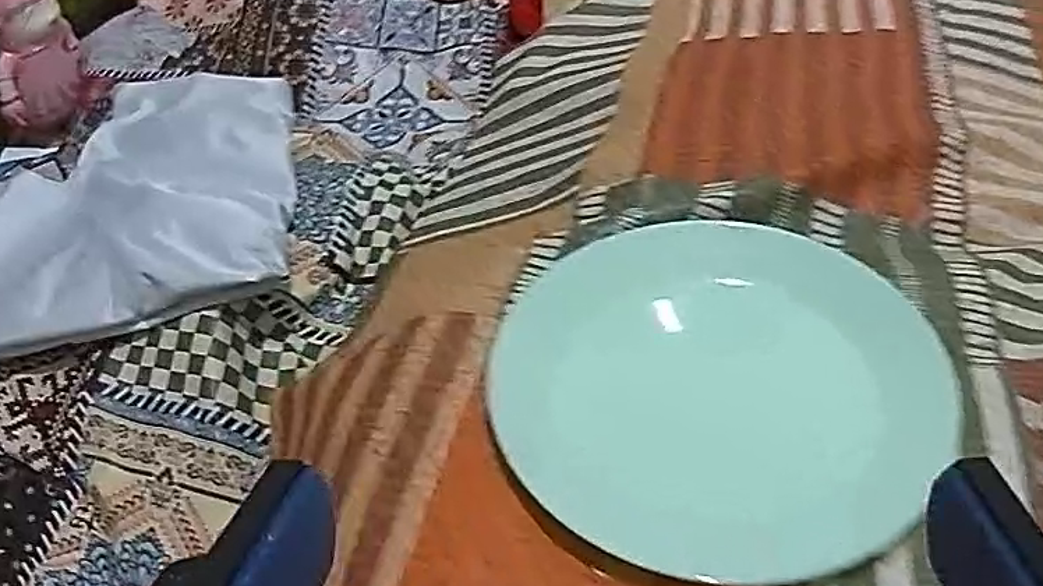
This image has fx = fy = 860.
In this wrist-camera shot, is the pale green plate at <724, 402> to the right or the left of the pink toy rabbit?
Right.
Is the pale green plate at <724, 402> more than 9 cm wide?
Yes.
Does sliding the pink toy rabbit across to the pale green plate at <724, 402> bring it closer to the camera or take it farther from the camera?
Closer.
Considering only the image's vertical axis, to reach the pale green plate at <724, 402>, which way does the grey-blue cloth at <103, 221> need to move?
Down.
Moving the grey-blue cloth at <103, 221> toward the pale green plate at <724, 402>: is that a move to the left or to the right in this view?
Right.
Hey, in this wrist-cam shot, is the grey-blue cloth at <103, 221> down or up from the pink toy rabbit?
Down.
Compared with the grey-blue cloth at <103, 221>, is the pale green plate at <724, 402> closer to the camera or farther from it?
Closer.
